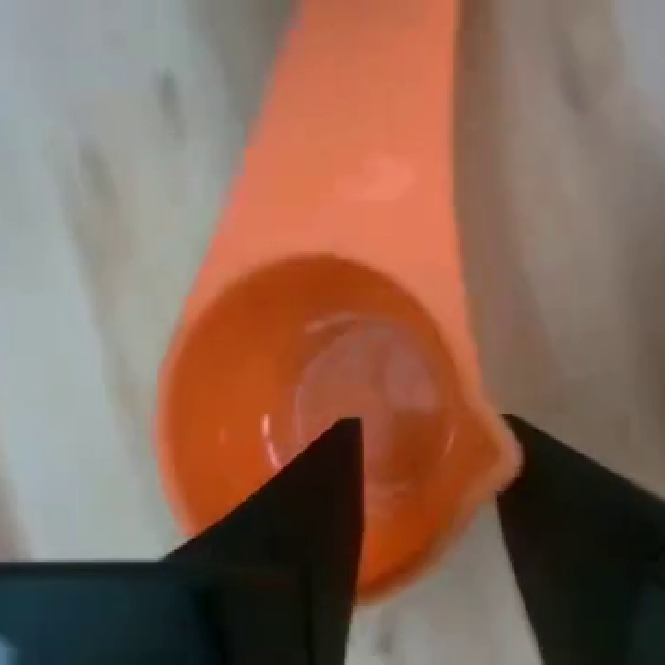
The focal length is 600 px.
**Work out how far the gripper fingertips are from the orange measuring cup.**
2.7 centimeters from the fingertips.

